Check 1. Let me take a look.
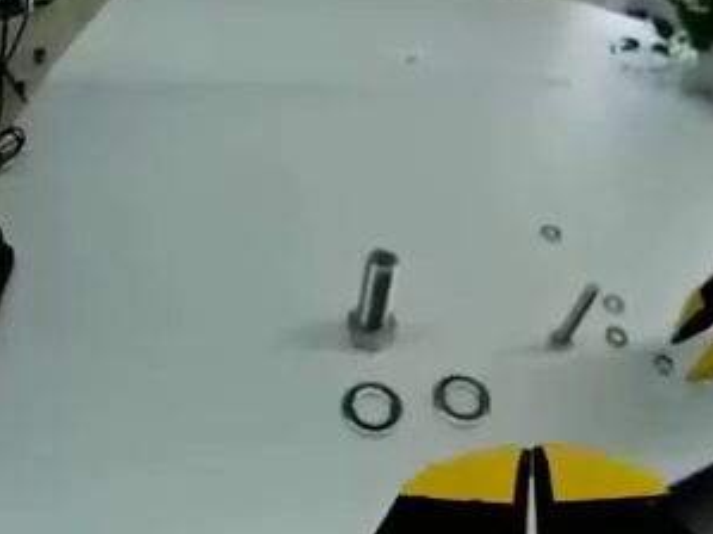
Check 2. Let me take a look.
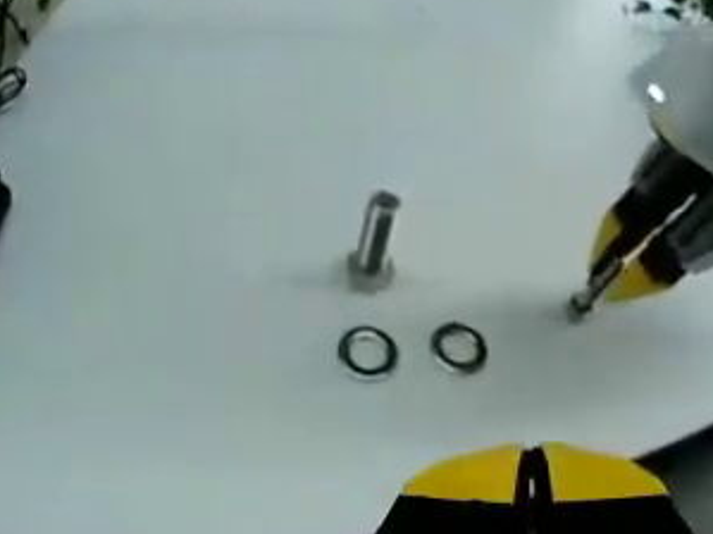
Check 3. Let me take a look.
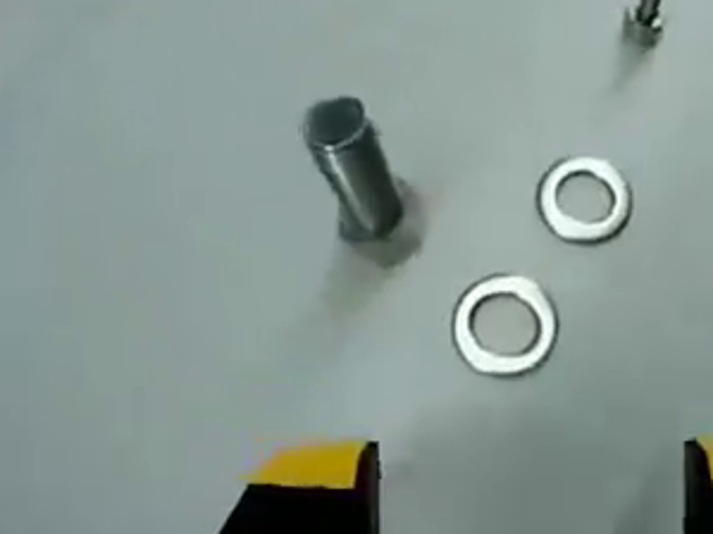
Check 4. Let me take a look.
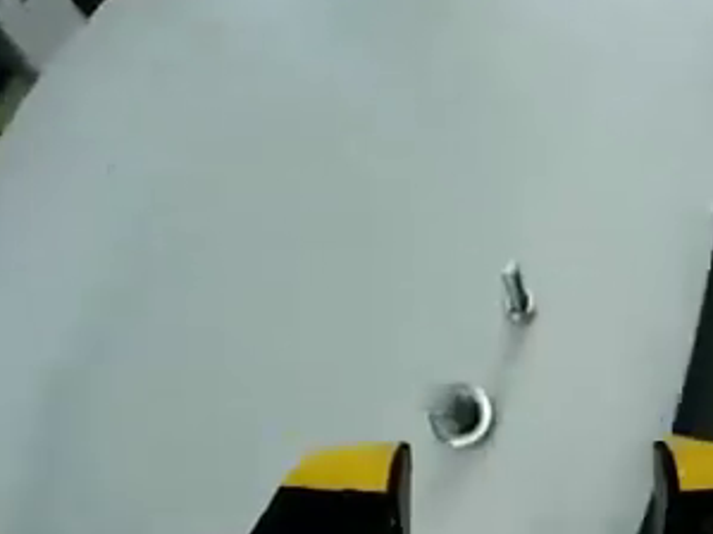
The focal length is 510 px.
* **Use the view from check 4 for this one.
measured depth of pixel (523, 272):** 12.8 in
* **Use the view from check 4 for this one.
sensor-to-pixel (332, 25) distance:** 20.8 in
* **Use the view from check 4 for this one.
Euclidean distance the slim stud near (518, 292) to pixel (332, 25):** 15.6 in
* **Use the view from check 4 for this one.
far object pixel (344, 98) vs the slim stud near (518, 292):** pixel (344, 98)
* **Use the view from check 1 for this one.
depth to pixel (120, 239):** 14.4 in
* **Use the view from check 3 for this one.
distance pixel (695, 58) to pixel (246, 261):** 8.8 in
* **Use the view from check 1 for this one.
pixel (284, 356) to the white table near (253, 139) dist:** 9.4 in
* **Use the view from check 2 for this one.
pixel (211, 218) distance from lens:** 13.6 in
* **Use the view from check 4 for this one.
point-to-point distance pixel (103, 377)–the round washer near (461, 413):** 13.5 in
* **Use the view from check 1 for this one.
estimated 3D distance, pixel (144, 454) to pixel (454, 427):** 7.4 in
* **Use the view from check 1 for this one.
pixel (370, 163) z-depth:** 18.6 in
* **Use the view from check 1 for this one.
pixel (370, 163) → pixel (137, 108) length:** 10.4 in
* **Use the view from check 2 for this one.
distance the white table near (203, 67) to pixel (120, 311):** 10.6 in
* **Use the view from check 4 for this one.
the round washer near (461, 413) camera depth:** 11.8 in
